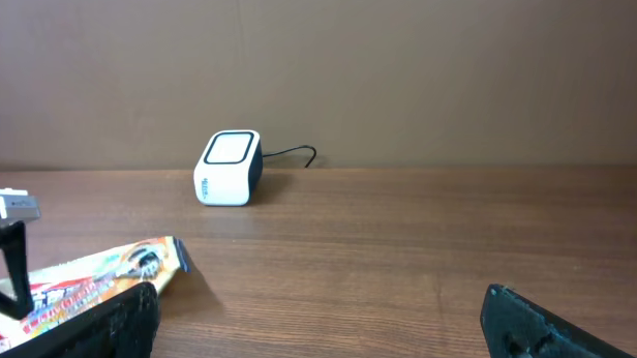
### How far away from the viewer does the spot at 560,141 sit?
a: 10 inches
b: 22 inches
b

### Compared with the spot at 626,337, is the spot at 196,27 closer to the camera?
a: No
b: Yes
a

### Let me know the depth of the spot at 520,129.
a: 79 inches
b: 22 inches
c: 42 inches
b

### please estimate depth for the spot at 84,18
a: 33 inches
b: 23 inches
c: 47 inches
b

